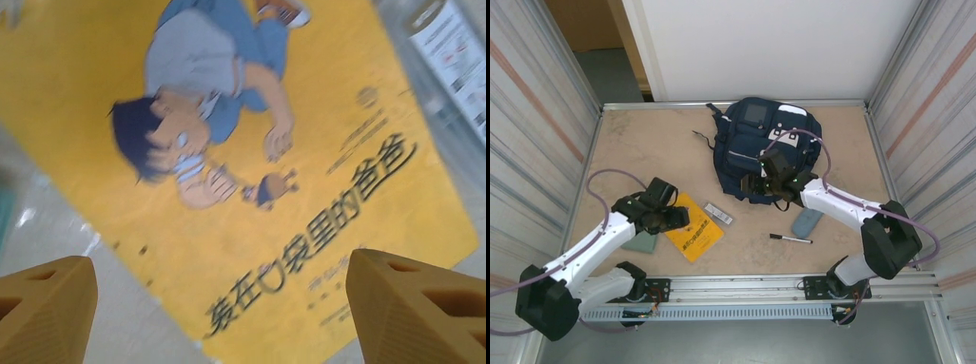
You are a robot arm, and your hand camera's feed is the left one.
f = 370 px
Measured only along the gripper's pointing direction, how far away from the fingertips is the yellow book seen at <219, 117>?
0.069 m
